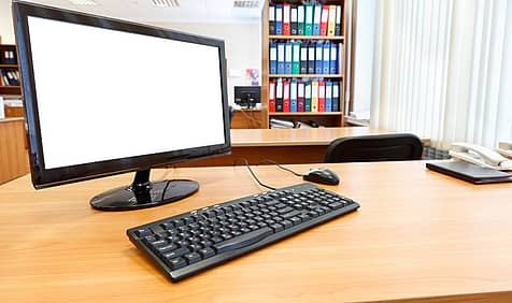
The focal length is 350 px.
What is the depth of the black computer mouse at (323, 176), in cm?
96.2
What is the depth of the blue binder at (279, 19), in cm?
313.7
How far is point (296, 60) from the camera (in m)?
3.18
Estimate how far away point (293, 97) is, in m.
3.23
